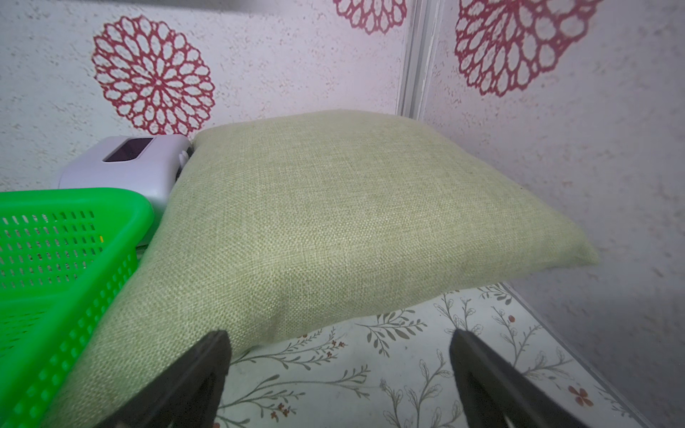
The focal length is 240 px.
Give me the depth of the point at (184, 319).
0.135 meters
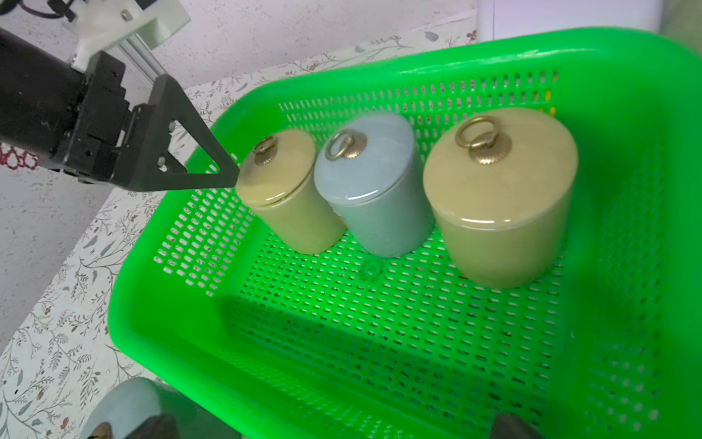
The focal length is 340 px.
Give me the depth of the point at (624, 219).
0.205 meters
